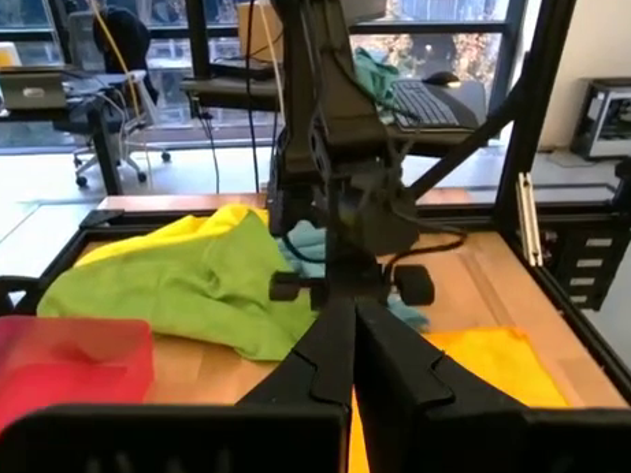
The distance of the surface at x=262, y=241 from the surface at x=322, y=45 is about twenty-nine centimetres.
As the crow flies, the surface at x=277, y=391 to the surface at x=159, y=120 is three hundred fifty-seven centimetres.
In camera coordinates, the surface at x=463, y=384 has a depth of six centimetres.
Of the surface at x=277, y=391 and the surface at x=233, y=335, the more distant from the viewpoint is the surface at x=233, y=335.
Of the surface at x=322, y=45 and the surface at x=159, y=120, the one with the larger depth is the surface at x=159, y=120.
